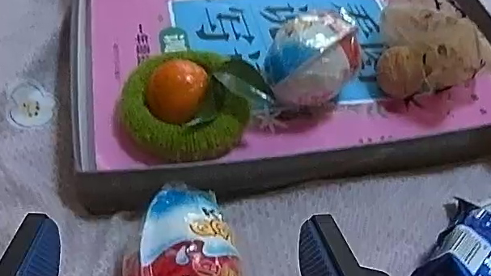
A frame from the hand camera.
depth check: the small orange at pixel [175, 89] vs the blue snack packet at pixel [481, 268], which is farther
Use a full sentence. Comparing how far the small orange at pixel [175, 89] and the blue snack packet at pixel [481, 268] are from the camera, the farther is the small orange.
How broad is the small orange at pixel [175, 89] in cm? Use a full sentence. The width across the small orange at pixel [175, 89] works out to 3 cm.
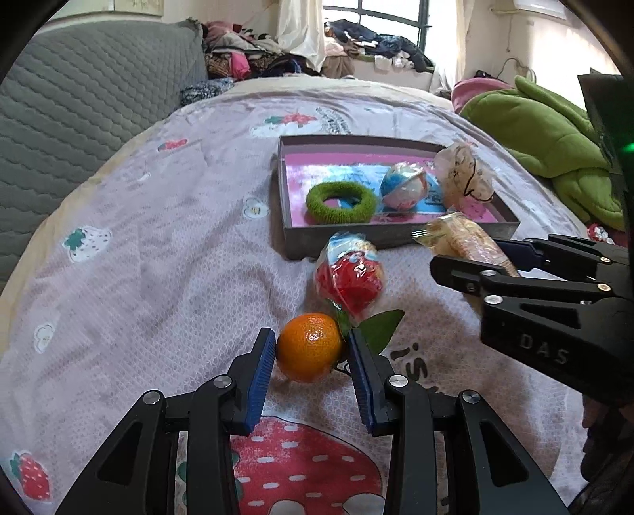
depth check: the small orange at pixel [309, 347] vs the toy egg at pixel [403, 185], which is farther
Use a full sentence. Comparing how far the small orange at pixel [309, 347] and the toy egg at pixel [403, 185] are from the camera, the farther is the toy egg.
